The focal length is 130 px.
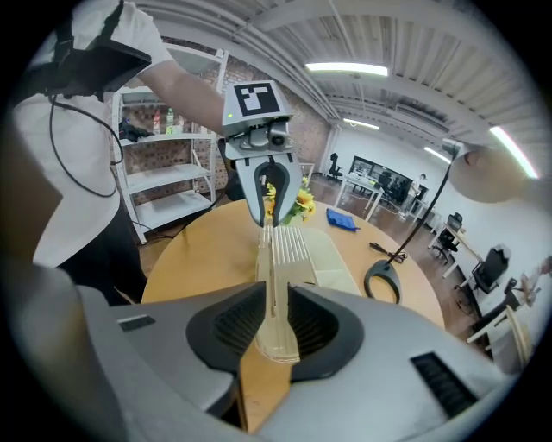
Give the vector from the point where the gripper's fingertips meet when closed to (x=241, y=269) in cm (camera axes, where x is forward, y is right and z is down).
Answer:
(19.9, -7.7, 7.3)

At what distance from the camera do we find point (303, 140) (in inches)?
153.22

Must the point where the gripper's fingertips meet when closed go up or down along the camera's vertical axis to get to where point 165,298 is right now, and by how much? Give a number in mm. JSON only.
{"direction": "down", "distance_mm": 108}

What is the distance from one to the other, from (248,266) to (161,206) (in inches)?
71.11

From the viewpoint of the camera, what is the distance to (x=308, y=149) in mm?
4387

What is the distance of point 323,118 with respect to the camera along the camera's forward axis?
14.006 feet

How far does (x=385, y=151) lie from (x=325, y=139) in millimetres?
2616

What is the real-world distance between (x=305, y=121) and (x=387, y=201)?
4378 mm

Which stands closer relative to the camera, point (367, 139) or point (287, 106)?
point (287, 106)

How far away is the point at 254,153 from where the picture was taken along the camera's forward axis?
0.177 metres

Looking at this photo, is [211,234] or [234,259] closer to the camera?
[234,259]

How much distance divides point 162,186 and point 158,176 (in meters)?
0.536

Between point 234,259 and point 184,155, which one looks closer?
point 234,259

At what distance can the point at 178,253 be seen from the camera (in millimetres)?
295

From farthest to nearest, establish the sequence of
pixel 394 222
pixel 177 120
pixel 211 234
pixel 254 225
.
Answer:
pixel 394 222 > pixel 177 120 > pixel 254 225 > pixel 211 234

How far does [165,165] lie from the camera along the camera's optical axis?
1.418m

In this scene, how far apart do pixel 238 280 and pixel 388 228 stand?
3.860 meters

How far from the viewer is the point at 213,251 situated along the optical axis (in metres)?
0.332

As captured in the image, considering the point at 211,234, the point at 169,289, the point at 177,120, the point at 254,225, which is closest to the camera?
the point at 169,289

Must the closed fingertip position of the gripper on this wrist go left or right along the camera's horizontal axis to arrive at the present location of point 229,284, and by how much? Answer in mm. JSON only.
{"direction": "left", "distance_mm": 96}

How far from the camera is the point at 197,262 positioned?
11.40 inches

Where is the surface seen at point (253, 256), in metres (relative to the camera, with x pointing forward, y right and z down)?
(0.348, -0.063, 0.104)

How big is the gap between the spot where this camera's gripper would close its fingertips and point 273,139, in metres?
0.177

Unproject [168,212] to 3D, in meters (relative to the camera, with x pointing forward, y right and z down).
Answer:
(1.329, -1.307, -0.074)

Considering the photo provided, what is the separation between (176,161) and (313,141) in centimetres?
457.6

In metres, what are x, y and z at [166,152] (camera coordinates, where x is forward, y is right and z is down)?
(1.352, -1.498, -0.907)

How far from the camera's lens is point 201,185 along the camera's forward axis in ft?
6.599
